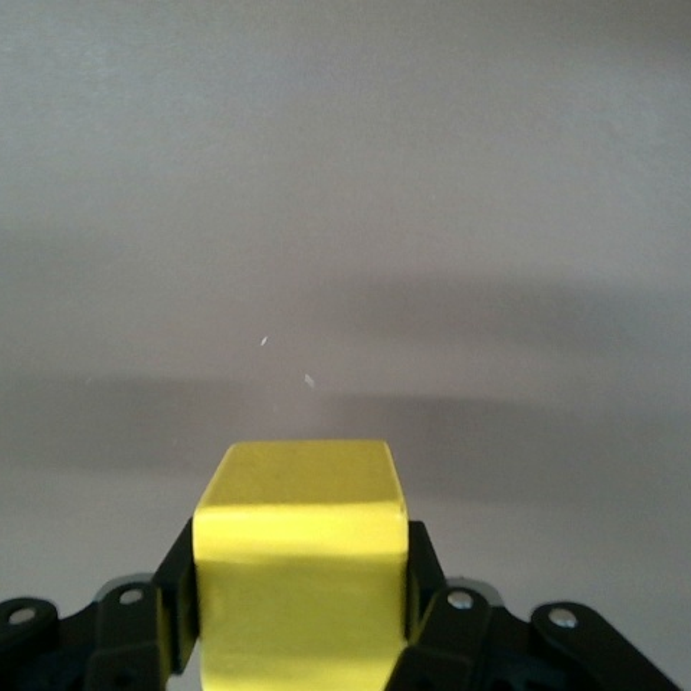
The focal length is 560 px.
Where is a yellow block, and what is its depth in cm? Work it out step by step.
Pixel: (301, 521)
Edge pixels: (196, 565), (405, 565)
Apparent span = 405 - 196 = 209 px
Physical span ≈ 4.9 cm
Depth = focal length × physical span / apparent span = 560 × 4.9 / 209 = 13.1 cm
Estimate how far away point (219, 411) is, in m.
0.283
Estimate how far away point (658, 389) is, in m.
0.287
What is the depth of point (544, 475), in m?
0.299
